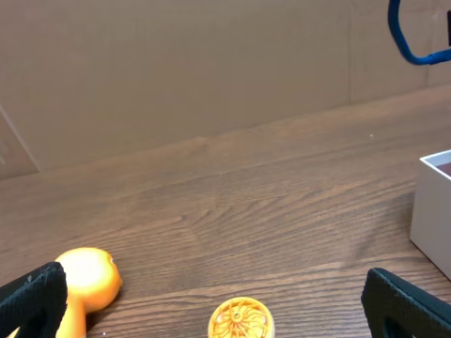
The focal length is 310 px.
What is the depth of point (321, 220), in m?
0.341
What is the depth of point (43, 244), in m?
0.421
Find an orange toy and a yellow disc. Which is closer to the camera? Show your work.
Orange toy: at (94, 280), depth ~ 28.0 cm
Yellow disc: at (241, 317), depth ~ 23.7 cm
Compare the depths: 23.7 < 28.0
Closer: yellow disc
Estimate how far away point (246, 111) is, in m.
0.592
